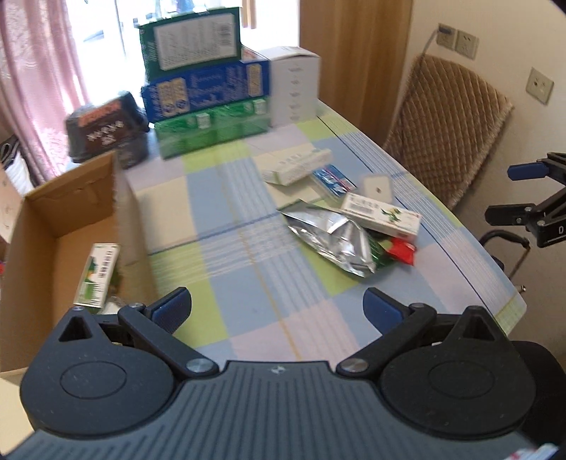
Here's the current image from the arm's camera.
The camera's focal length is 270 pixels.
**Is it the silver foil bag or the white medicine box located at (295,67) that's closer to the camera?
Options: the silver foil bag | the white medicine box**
the silver foil bag

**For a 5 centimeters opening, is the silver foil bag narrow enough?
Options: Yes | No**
No

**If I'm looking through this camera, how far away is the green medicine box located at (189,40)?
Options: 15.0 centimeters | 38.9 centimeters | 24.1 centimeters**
38.9 centimeters

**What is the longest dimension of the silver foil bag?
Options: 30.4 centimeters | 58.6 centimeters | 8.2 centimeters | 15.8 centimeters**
15.8 centimeters

